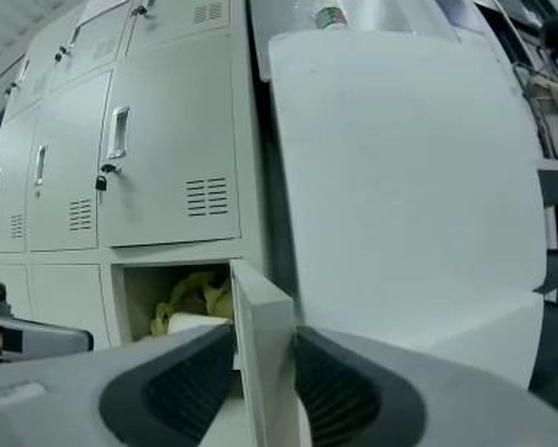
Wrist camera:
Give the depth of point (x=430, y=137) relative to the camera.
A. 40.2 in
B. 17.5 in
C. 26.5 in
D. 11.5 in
D
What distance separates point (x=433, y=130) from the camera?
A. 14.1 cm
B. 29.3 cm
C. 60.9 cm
B
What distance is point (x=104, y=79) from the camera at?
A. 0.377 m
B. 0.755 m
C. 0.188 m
A
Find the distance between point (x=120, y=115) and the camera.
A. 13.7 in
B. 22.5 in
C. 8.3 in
A
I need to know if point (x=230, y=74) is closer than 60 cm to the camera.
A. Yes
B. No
A
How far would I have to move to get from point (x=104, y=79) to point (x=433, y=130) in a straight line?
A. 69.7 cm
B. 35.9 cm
A
